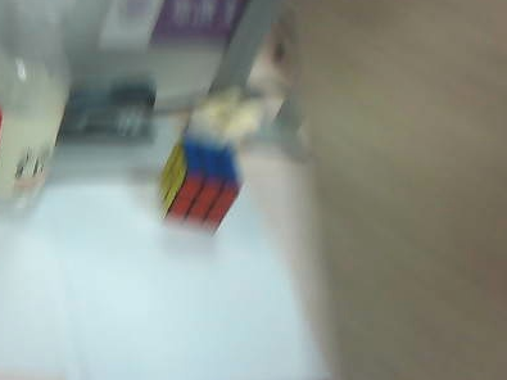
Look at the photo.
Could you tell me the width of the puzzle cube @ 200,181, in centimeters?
My estimate is 7.3 cm.
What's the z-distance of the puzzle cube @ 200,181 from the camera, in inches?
I'd say 20.2 in.
